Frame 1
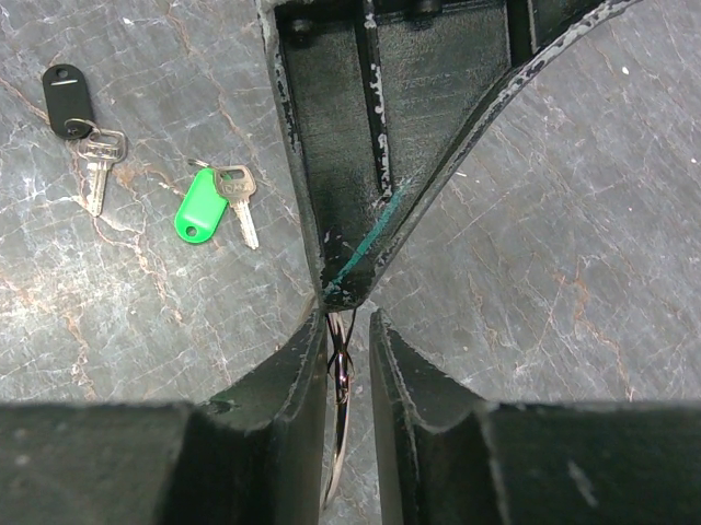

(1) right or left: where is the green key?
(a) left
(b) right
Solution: a
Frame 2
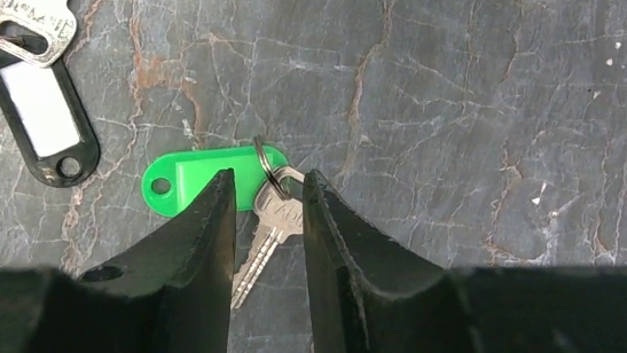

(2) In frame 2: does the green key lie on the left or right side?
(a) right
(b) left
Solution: b
